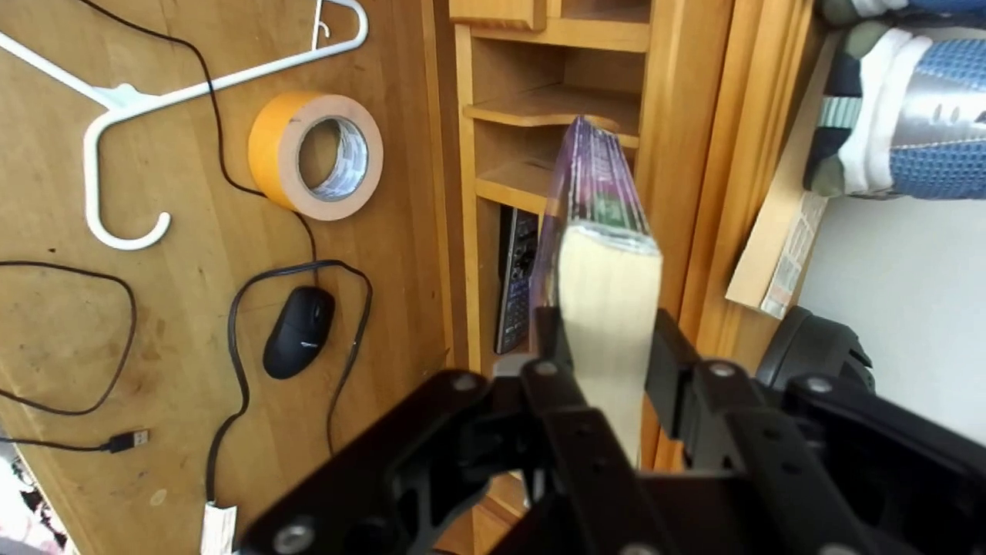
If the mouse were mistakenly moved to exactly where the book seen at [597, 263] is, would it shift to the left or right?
right
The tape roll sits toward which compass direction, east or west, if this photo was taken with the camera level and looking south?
east
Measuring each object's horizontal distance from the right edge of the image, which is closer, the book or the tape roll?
the book
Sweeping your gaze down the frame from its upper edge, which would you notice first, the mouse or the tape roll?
the tape roll
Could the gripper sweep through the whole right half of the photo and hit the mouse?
no
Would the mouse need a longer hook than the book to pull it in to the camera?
yes
